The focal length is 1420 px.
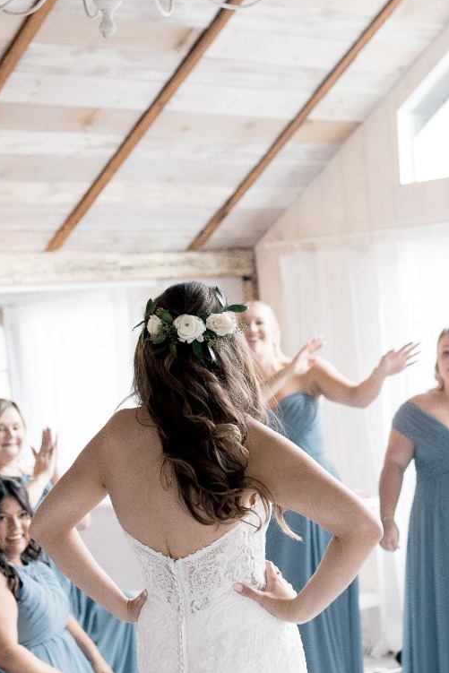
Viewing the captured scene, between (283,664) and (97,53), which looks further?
(97,53)

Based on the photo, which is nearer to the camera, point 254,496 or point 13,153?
point 254,496

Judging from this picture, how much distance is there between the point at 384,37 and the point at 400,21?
3.8 inches

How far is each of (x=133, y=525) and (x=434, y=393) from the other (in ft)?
9.52

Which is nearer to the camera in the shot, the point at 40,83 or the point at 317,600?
the point at 317,600

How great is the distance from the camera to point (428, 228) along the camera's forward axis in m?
6.89

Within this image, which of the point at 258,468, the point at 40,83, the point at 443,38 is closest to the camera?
the point at 258,468

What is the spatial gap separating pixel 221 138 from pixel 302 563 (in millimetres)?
2421

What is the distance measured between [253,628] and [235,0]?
3.93 metres

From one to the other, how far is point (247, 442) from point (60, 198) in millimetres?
4211

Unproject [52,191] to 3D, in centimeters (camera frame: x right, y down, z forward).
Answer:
(-79, -67, 648)

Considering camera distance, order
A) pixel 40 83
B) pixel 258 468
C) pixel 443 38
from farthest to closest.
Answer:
pixel 443 38
pixel 40 83
pixel 258 468

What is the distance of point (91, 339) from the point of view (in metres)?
7.27

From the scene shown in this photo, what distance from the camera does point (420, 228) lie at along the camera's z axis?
22.7 feet

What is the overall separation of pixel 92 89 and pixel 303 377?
1674mm

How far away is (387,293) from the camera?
23.3ft

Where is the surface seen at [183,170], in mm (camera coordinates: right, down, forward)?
(-199, -794, 6798)

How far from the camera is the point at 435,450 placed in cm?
525

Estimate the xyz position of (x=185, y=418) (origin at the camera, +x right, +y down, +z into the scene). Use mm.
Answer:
(-70, 144, 2500)

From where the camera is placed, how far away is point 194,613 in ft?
8.36

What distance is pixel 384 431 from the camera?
7.16m

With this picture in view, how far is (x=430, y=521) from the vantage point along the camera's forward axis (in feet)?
17.3

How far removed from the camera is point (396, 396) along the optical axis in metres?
7.09
